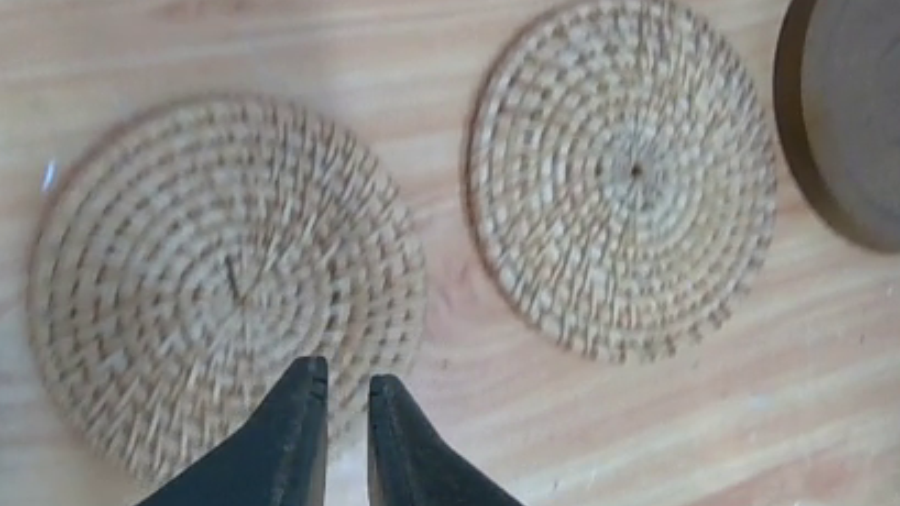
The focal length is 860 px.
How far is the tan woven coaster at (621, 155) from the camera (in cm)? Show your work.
Actual size ≈ 10.4 cm
Opposite edges: (610, 0), (633, 358)
Apparent size = √((633 − 610)² + (358 − 0)²) = 359 px
Depth = focal length × actual size / apparent size = 860 × 10.4 / 359 = 24.9 cm
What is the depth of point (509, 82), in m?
0.24
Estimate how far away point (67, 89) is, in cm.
20.2
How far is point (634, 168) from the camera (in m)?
0.25
